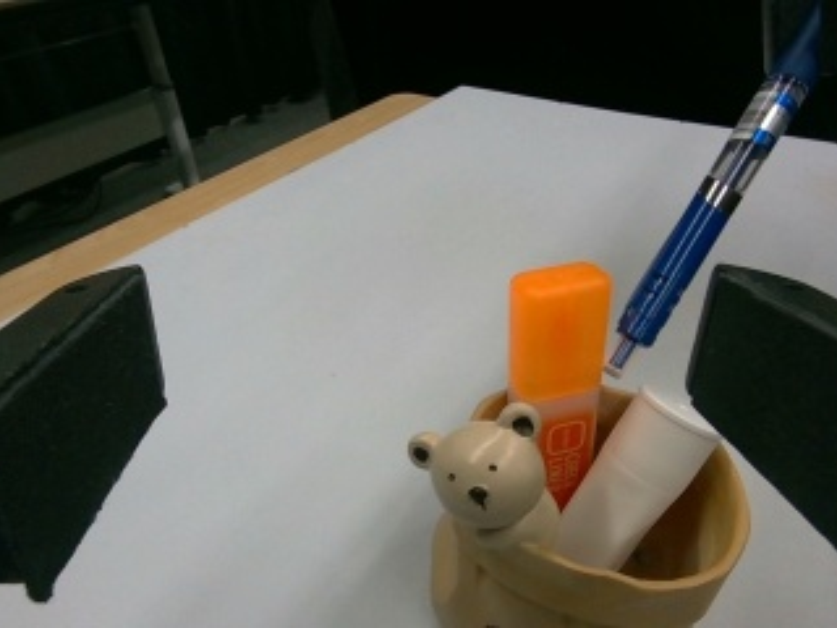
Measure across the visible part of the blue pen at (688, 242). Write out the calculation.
Real size ≈ 10.9 cm
Edges: (609, 371), (818, 35)
Size in pixels = √((818 − 609)² + (371 − 35)²) = 396 px
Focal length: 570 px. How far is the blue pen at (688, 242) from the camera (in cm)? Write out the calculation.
Distance = focal length × real size ÷ size in pixels = 570 × 10.9 ÷ 396 = 15.7 cm
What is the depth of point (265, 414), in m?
0.29
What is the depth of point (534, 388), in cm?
15.7
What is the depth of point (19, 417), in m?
0.06
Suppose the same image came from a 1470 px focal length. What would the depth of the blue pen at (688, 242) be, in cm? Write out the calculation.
Distance = focal length × real size ÷ size in pixels = 1470 × 10.9 ÷ 396 = 40.5 cm
